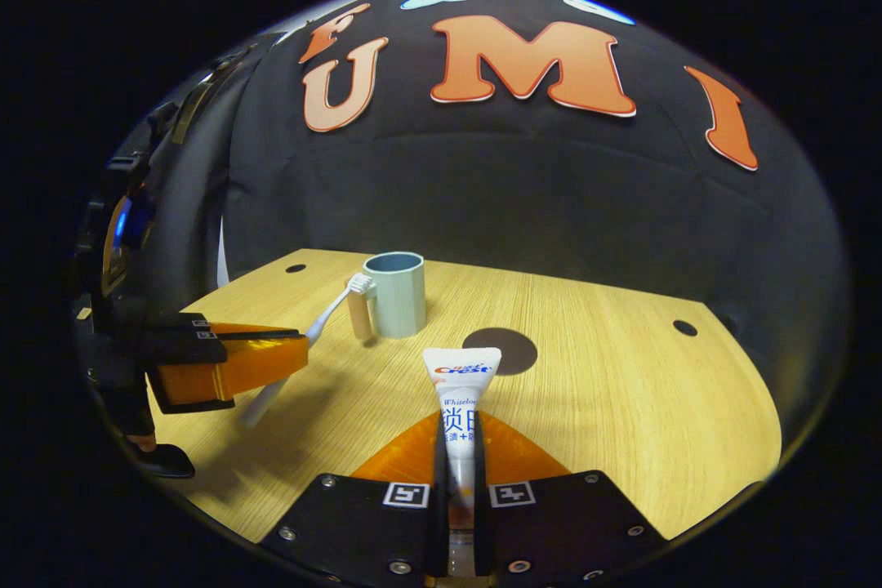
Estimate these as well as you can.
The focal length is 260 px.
Work out how far the toothpaste is from the camera's viewpoint. Use m.
Answer: Approximately 0.171 m.
width of the cup in m?
Answer: Maybe 0.087 m.
